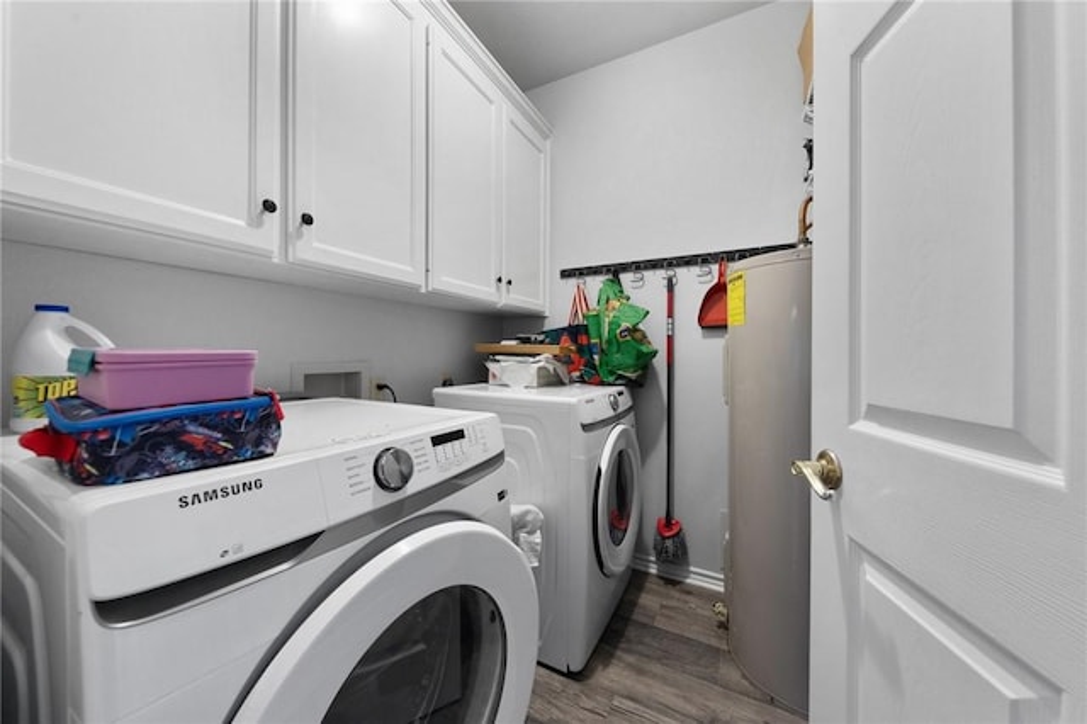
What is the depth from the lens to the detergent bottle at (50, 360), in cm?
73.4
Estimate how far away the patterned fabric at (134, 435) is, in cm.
45.5
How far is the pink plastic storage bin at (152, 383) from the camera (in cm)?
48.7
